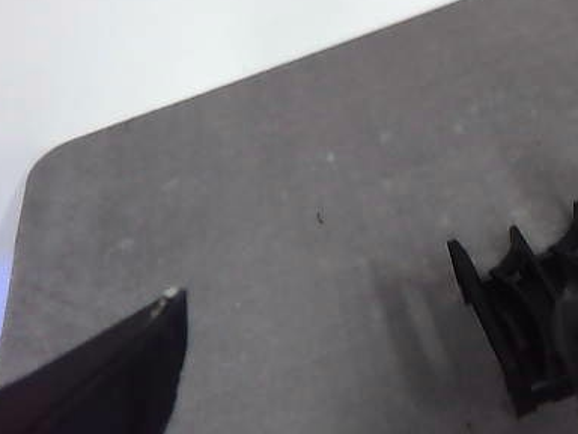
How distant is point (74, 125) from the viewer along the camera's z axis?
0.920 meters

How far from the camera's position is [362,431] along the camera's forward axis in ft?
1.808

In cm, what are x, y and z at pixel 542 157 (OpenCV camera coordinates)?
(25.2, -5.9, 65.4)

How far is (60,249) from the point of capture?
0.806 meters

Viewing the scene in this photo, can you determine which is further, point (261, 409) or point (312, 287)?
point (312, 287)

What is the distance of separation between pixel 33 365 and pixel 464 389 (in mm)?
418

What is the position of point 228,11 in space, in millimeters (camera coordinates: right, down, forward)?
(-74, -250, 833)

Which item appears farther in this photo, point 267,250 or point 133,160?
point 133,160

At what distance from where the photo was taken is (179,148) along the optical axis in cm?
85.4

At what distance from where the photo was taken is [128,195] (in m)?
0.828

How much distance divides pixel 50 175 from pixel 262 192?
305 millimetres

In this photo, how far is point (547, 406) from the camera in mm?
511

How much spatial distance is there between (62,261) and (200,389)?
0.258 meters

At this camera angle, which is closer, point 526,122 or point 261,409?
point 261,409

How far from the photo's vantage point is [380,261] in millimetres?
647

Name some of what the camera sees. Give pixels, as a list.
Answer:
- rack (554,294)

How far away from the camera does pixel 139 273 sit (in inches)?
29.22

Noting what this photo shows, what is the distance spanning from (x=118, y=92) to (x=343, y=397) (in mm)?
514
